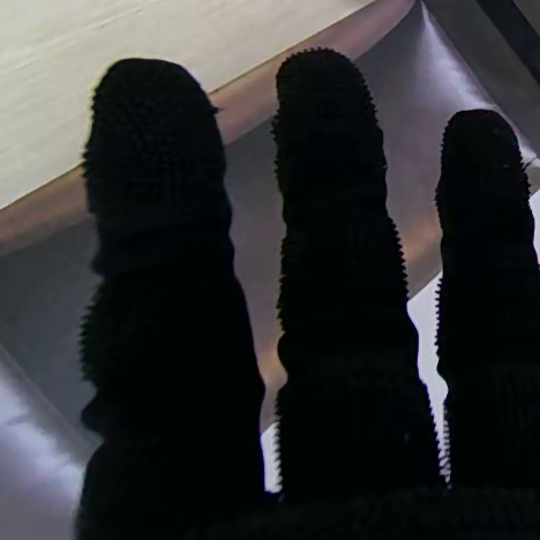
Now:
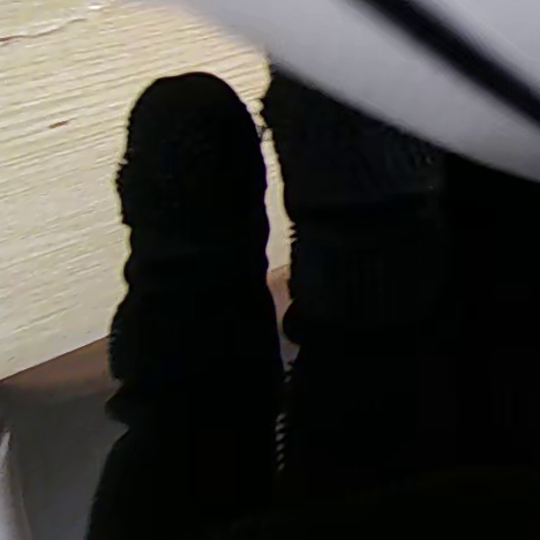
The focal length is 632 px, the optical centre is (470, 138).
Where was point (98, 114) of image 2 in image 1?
out of view
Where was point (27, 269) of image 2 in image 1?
out of view
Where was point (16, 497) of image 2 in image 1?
out of view
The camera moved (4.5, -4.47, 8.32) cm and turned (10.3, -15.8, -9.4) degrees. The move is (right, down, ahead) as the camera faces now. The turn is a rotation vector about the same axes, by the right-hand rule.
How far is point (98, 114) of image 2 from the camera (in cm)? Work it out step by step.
Same point in image 1: out of view, so can't triangulate
Estimated depth ≈ 17.1 cm
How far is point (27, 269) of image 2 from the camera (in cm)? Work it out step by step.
Same point in image 1: out of view, so can't triangulate
Estimated depth ≈ 24.1 cm
